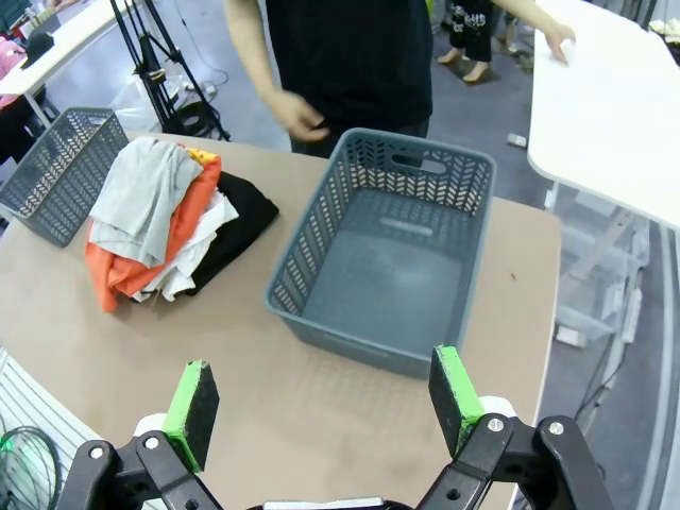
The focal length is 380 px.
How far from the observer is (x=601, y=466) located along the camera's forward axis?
1.063 metres

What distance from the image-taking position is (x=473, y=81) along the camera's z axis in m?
2.120

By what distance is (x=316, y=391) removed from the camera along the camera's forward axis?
19.43 inches

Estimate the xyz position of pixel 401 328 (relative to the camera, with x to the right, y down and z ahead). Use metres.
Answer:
(0.081, 0.088, 0.522)

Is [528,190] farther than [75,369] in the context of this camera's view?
Yes

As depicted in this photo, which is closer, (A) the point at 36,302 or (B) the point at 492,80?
(A) the point at 36,302

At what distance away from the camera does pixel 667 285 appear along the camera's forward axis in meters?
1.369

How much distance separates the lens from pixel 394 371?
483 millimetres

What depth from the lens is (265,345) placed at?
0.531 meters

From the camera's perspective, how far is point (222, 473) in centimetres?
44.5

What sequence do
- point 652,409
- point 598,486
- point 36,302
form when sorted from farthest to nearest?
point 652,409 → point 36,302 → point 598,486

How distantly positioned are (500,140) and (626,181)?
1.375 metres

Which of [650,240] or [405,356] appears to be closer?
[405,356]

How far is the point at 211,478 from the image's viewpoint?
1.451ft

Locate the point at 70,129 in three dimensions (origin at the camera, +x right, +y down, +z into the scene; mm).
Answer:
(-674, -336, 758)

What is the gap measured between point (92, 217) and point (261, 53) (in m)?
0.462

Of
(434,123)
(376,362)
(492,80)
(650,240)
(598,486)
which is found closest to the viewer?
(598,486)

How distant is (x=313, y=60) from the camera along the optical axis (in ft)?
2.261

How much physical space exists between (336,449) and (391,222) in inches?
13.70

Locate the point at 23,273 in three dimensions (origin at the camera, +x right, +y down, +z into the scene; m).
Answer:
(-0.696, 0.021, 0.647)

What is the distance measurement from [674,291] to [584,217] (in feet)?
1.980

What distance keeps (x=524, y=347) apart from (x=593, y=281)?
124.2 cm

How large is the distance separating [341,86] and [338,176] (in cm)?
29.7
